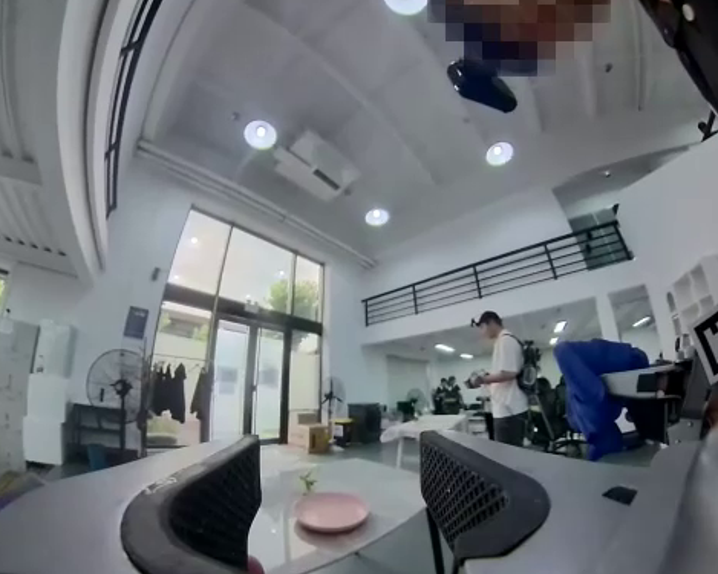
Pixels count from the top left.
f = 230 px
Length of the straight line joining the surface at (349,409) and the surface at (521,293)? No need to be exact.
4.2 m
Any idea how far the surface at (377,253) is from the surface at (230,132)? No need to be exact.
4.8 m
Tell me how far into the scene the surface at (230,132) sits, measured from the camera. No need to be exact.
3.8 m
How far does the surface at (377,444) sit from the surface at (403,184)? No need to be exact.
5.9 m
